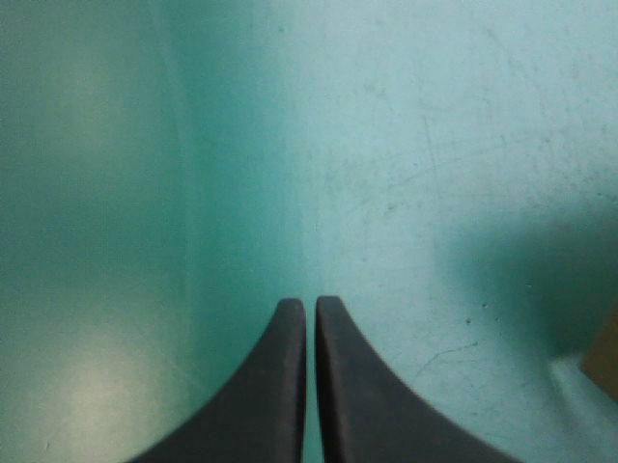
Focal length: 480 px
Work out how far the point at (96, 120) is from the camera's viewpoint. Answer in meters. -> roughly 0.310 meters
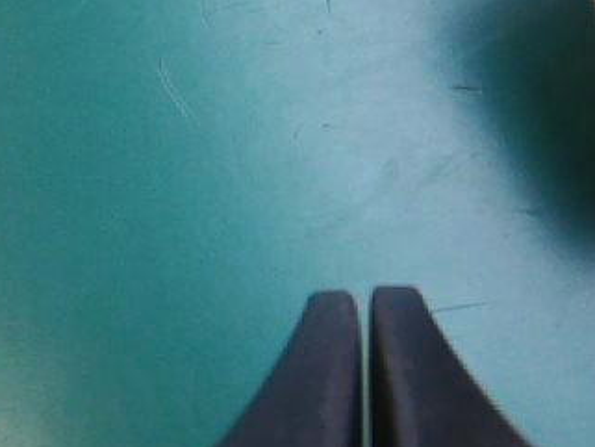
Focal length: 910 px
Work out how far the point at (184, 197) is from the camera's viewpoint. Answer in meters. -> roughly 0.267 meters
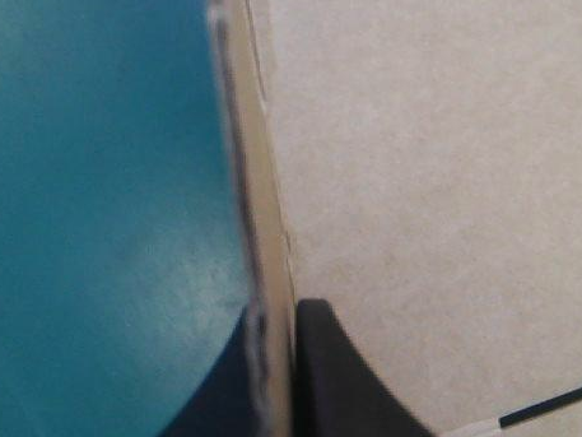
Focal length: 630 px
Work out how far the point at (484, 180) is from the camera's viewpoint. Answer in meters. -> roughly 0.233 meters
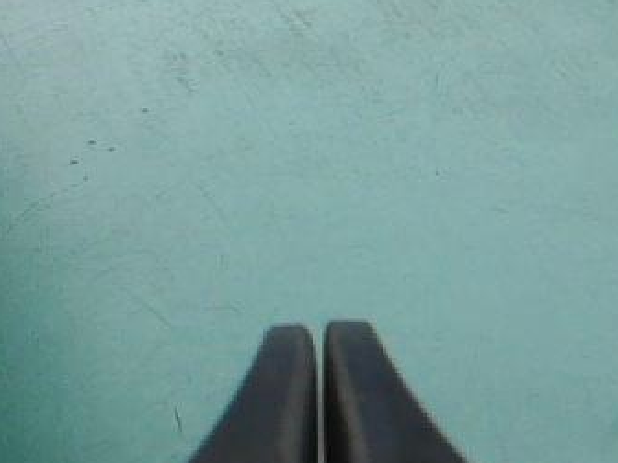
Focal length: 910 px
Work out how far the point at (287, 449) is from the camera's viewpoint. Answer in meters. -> roughly 0.088 meters
